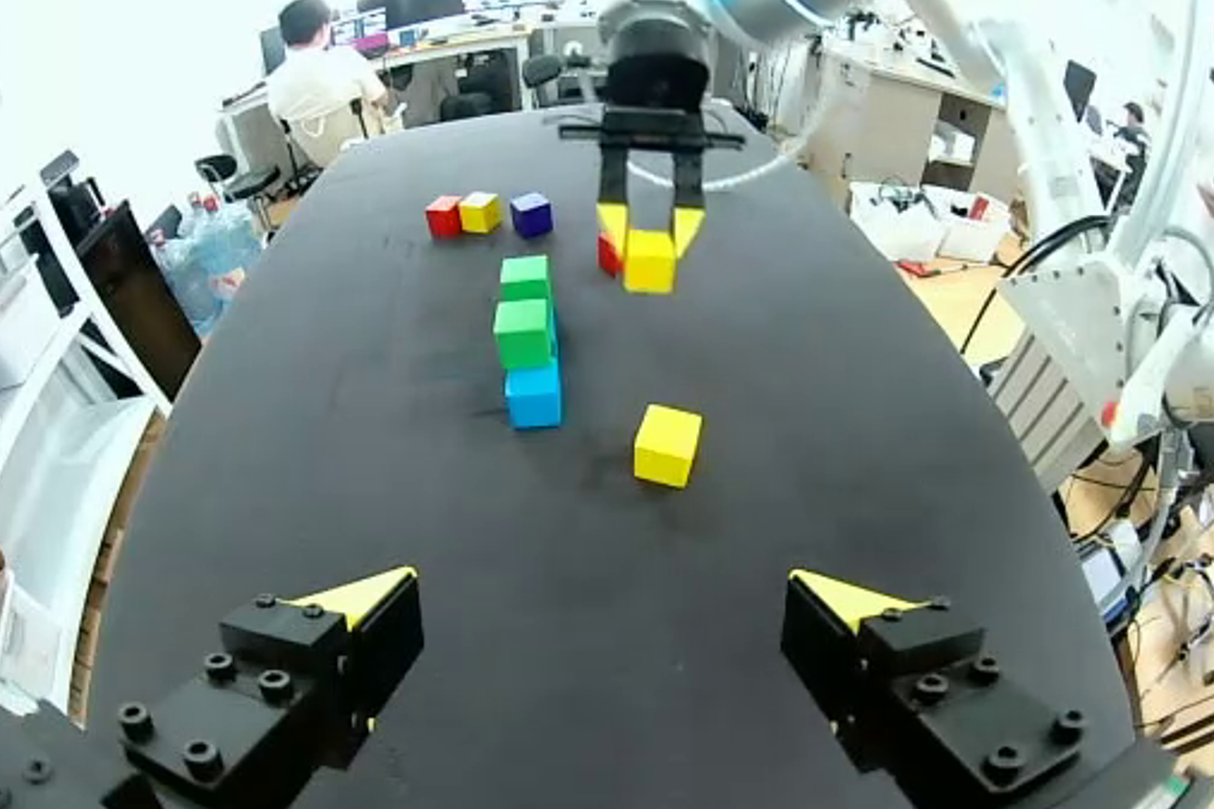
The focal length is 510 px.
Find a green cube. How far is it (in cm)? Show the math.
Position in the image: (520, 329)
Edges: (523, 300), (523, 367)
Apparent span = 367 - 300 = 67 px
Real span: about 4.1 cm
Depth = focal length * real span / apparent span = 510 * 4.1 / 67 = 31.2 cm
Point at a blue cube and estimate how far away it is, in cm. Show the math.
Position in the image: (532, 388)
Edges: (533, 367), (533, 427)
Apparent span = 427 - 367 = 60 px
Real span: about 3.7 cm
Depth = focal length * real span / apparent span = 510 * 3.7 / 60 = 31.4 cm
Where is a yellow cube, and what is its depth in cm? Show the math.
Position in the image: (669, 432)
Edges: (656, 482), (674, 410)
Apparent span = sqrt((674 - 656)^2 + (482 - 410)^2) = 74 px
Real span: about 4.1 cm
Depth = focal length * real span / apparent span = 510 * 4.1 / 74 = 28.3 cm
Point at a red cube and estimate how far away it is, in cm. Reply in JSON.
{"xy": [446, 209], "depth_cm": 45.9}
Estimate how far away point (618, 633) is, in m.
0.23
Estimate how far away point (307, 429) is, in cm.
31.5
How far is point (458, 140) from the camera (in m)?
0.69
